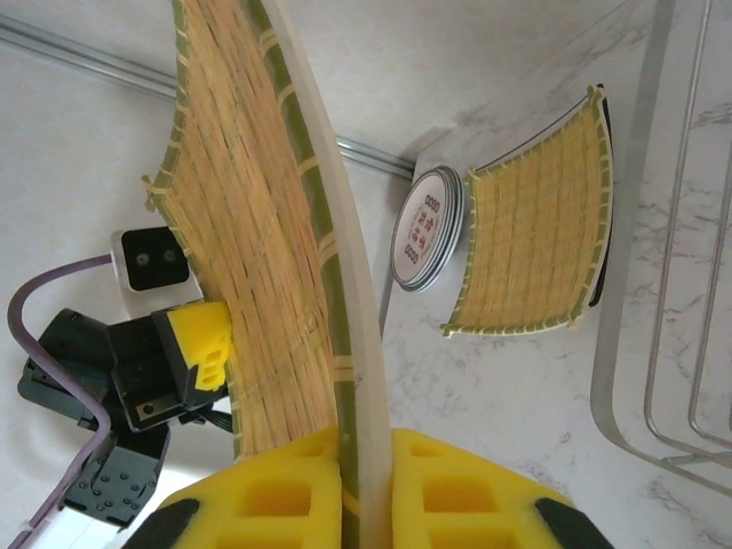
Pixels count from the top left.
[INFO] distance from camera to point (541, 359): 17 in
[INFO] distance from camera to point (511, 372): 19 in
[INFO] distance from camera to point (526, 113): 22 in
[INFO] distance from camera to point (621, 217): 15 in
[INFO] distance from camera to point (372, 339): 3 in
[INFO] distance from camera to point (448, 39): 22 in
